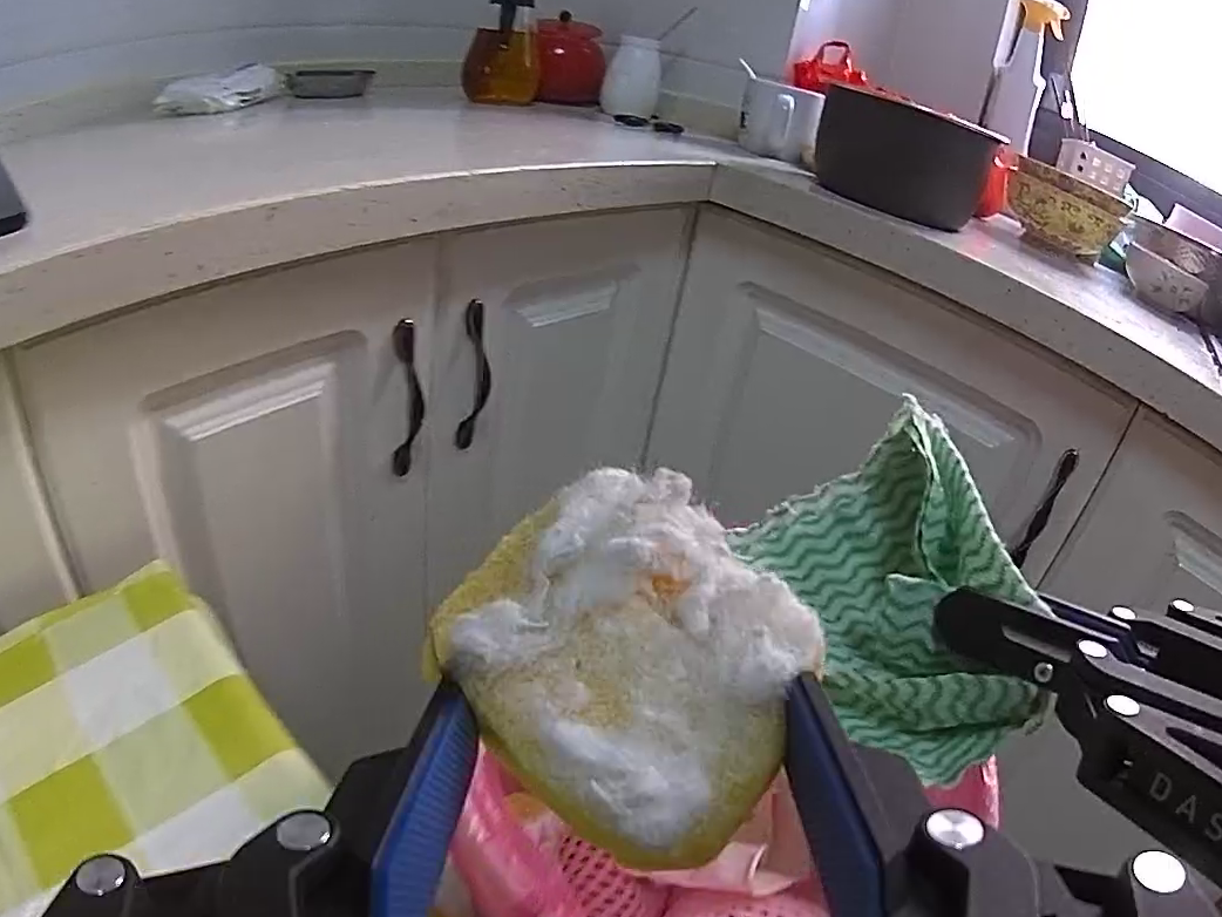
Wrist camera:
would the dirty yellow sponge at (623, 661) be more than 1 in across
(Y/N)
Y
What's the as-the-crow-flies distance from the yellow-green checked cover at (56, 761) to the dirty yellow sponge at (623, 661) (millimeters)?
325 mm
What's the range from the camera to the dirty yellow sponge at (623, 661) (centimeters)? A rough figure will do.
11 cm
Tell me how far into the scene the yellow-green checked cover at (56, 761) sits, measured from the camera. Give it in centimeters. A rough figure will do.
25 cm
